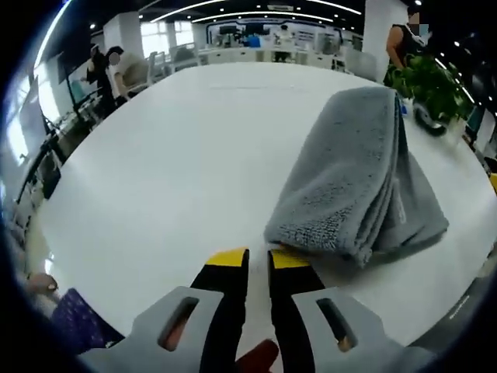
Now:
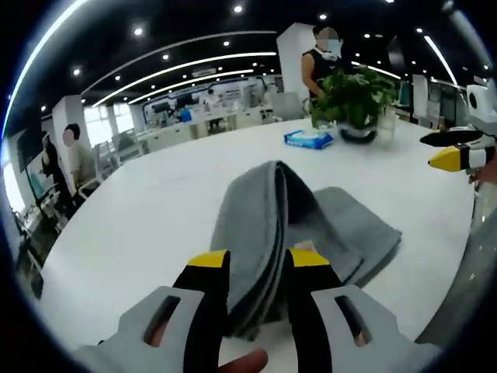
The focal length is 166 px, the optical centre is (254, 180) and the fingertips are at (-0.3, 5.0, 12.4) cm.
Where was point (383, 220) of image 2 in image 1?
[438, 202]
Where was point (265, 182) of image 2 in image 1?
[384, 106]
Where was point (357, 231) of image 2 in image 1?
[425, 198]
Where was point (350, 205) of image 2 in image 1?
[421, 174]
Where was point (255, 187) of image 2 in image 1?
[371, 106]
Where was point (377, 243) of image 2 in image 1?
[433, 218]
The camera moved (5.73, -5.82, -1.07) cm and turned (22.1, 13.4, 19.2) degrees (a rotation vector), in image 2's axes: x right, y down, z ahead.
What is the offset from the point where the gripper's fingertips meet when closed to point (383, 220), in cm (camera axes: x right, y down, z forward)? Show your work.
Match in image 1: (438, 202)
Lens distortion: too large to triangulate
Estimated depth ≈ 20.7 cm
Right of the camera ≈ 21.4 cm
Down from the camera ≈ 6.5 cm
Offset = (right, down, depth) - fingertips = (21.4, 6.5, 20.7) - (-0.3, 5.0, 12.4) = (21.7, 1.5, 8.3) cm
Between the fingers? no
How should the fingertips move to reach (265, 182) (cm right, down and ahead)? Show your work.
Match in image 1: (384, 106)
Lens distortion: too large to triangulate
Estimated depth ≈ 16.3 cm
Right of the camera = (x - centre x) × depth / focal length = (265 - 254) × 16.3 / 166 = 1.1 cm
Down from the camera = (y - centre y) × depth / focal length = (182 - 180) × 16.3 / 166 = 0.2 cm
Offset = (right, down, depth) - fingertips = (1.1, 0.2, 16.3) - (-0.3, 5.0, 12.4) = (1.4, -4.8, 3.9) cm
Between the fingers? no
